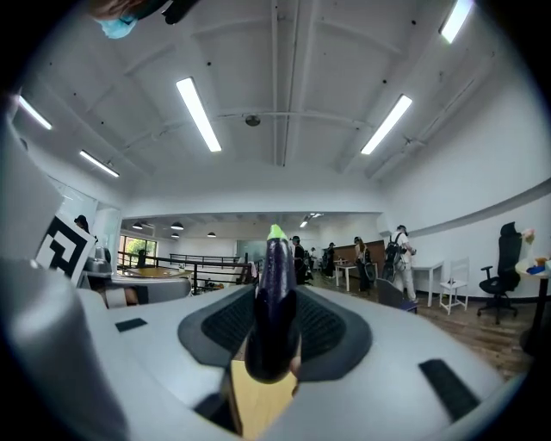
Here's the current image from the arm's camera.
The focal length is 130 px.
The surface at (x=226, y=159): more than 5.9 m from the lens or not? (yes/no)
no
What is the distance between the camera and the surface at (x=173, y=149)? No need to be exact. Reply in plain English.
2.6 m.
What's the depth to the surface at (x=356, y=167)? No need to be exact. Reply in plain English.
The depth is 3.2 m.
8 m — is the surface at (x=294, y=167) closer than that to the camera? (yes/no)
yes
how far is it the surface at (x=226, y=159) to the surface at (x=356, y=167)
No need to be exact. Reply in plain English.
~3.6 m
